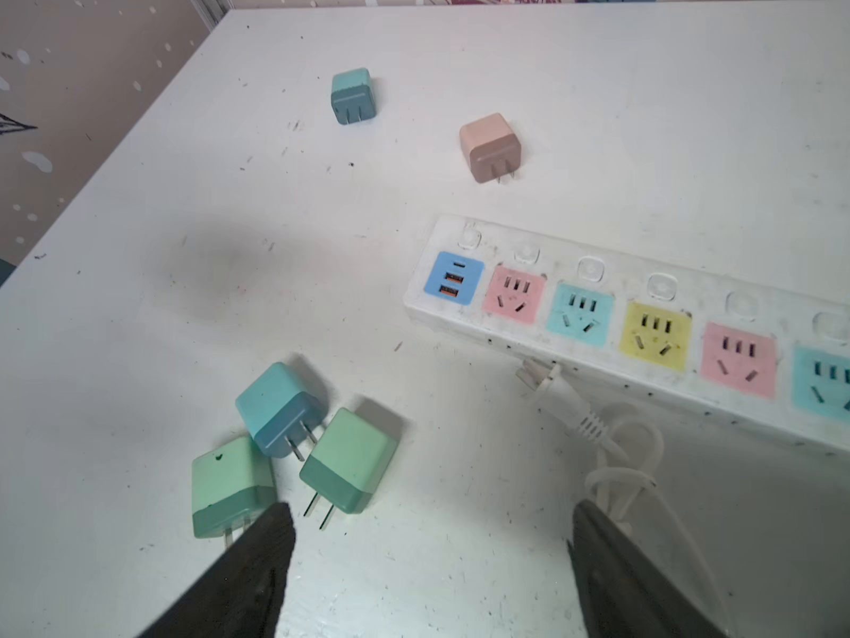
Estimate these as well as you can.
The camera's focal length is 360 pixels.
Using a camera-centered coordinate system with x right, y down, z forward, where is the white power strip, in m?
(0.125, 0.007, 0.213)
